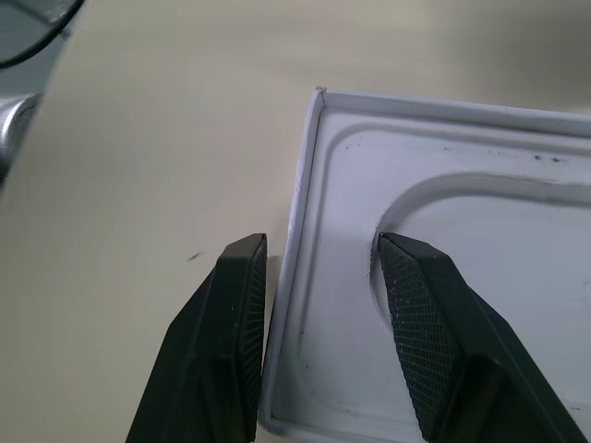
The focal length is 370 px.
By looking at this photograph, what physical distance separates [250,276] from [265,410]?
0.03 meters

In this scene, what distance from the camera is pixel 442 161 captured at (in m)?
0.11

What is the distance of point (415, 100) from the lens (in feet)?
0.36

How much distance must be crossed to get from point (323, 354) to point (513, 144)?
8.3cm

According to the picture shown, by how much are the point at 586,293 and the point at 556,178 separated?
0.03m

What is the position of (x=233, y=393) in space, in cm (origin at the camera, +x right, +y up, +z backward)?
(-1.0, -2.9, -6.1)

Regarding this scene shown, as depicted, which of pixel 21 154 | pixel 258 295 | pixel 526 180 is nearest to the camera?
pixel 258 295

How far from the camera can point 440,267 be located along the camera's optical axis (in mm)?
73

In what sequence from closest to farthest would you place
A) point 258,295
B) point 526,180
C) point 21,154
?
point 258,295 < point 526,180 < point 21,154

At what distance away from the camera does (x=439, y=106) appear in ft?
0.36

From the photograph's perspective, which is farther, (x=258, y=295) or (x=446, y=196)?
(x=446, y=196)

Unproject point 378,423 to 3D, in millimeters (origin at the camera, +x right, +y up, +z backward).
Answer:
(20, -46, -82)

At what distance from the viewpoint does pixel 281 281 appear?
0.307 feet

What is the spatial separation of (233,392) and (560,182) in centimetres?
10.4

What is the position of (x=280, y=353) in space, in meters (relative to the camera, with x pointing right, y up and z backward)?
(-0.003, -0.032, -0.088)

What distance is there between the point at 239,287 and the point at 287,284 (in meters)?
0.03

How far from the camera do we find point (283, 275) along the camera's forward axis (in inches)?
3.71

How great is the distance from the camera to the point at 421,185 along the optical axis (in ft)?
0.35

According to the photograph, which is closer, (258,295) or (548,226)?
(258,295)

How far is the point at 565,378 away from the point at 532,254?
34 mm

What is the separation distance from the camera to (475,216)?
0.11 metres

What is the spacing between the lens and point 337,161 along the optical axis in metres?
0.11

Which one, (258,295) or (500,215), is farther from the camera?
(500,215)
